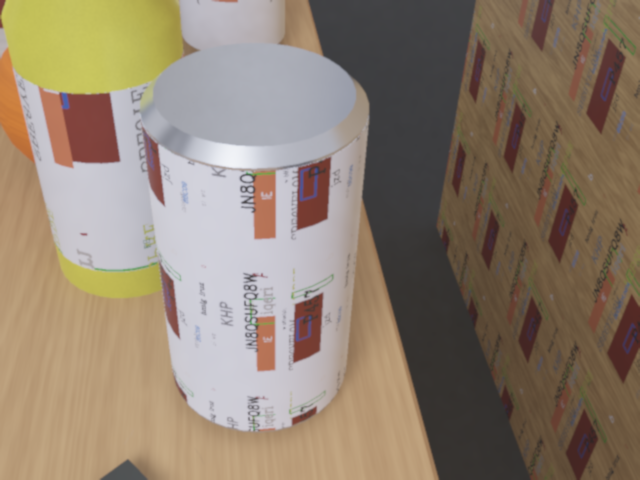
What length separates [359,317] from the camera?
1.076ft

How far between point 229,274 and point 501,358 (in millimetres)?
1016

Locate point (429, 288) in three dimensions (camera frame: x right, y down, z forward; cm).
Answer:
(19.1, 8.4, 137.5)

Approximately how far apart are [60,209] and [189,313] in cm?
9.1

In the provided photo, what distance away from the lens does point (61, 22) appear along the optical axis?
0.837 feet

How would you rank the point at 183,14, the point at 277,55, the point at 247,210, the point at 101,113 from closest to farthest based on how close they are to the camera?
the point at 247,210 → the point at 277,55 → the point at 101,113 → the point at 183,14

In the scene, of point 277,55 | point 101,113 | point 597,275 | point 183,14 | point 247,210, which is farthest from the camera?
point 597,275

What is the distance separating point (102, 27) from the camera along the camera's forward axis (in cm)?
25.7

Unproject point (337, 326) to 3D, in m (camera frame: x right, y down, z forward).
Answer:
(0.006, 0.029, 0.264)

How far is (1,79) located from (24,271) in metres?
0.088

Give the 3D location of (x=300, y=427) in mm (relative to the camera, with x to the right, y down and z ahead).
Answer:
(-7, 68, 285)

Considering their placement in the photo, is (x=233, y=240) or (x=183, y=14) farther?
(x=183, y=14)

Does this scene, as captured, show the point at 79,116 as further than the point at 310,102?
Yes

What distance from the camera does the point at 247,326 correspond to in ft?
0.796

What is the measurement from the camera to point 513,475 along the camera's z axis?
1.097 m

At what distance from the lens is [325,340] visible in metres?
0.261

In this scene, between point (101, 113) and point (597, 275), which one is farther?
point (597, 275)

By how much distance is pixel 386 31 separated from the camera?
212.4 cm

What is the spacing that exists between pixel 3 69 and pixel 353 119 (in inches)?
8.18

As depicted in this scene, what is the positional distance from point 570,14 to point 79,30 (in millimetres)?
759

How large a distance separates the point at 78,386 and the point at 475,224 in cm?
103.9

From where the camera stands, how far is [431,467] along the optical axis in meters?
0.275

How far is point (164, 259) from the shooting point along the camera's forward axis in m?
0.245
